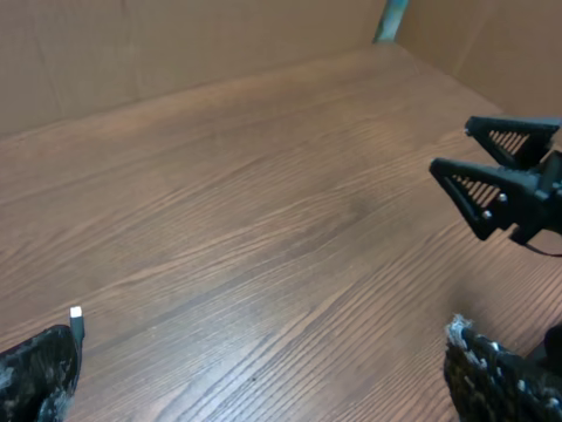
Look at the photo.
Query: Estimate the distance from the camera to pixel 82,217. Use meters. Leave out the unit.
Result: 0.552
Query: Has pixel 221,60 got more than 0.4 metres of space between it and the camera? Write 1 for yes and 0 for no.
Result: 1
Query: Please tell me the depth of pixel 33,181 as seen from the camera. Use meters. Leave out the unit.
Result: 0.583
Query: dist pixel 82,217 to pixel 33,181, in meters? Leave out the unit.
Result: 0.117
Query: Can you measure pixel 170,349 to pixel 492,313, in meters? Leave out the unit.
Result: 0.443
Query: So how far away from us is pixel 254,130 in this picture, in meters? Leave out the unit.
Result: 0.739
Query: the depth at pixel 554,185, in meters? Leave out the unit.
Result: 0.305
